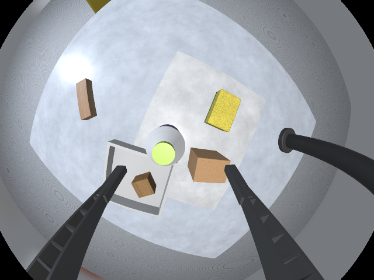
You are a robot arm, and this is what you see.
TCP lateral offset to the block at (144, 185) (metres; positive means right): -0.09
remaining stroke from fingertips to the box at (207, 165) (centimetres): 12
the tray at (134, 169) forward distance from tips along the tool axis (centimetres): 18
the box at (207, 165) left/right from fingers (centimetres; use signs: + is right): 5
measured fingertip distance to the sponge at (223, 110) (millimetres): 224
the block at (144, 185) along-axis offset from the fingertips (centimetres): 13
